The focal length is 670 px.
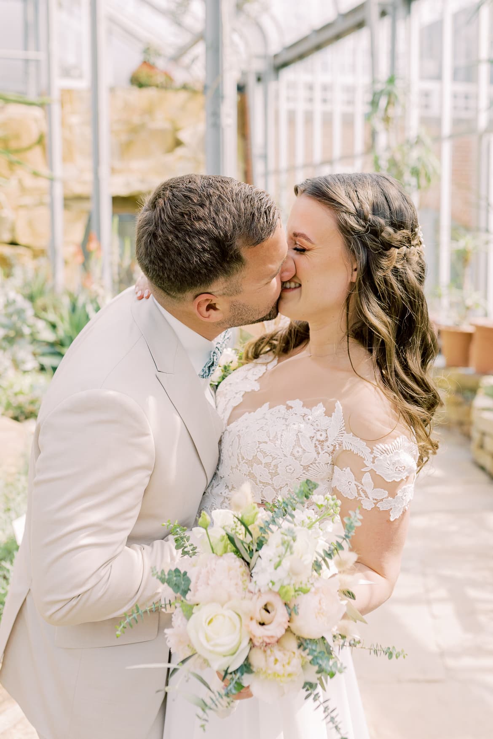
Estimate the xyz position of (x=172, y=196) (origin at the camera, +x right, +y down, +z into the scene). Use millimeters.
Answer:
(-168, -391, 1523)

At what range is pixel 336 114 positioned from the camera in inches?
396

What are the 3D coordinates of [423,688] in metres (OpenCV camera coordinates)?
(0.76, 1.37, 2.88)

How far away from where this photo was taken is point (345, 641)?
4.15 ft

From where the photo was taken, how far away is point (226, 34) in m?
3.58

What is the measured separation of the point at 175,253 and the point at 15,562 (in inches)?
38.2

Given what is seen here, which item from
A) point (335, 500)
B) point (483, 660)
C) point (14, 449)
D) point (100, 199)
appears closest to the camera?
point (335, 500)

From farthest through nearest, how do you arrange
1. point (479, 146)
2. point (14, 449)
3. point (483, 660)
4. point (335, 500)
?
1. point (479, 146)
2. point (14, 449)
3. point (483, 660)
4. point (335, 500)

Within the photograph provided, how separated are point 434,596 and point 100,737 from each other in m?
2.54

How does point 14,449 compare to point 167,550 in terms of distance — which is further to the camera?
point 14,449

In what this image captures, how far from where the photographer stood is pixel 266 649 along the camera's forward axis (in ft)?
3.78

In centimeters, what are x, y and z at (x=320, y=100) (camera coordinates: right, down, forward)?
(118, -428, 1071)

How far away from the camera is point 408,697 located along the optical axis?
2.82m

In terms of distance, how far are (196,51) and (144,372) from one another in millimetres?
12535

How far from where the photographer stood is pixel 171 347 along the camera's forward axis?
5.27 ft

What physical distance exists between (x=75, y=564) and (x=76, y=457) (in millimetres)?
208

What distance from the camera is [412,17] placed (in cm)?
737

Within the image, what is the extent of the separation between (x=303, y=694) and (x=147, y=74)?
43.7 ft

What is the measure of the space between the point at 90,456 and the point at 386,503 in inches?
28.5

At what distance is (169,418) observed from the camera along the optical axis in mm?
1521

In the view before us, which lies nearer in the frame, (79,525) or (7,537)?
(79,525)

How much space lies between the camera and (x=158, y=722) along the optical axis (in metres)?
1.62

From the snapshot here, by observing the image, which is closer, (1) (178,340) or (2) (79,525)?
(2) (79,525)
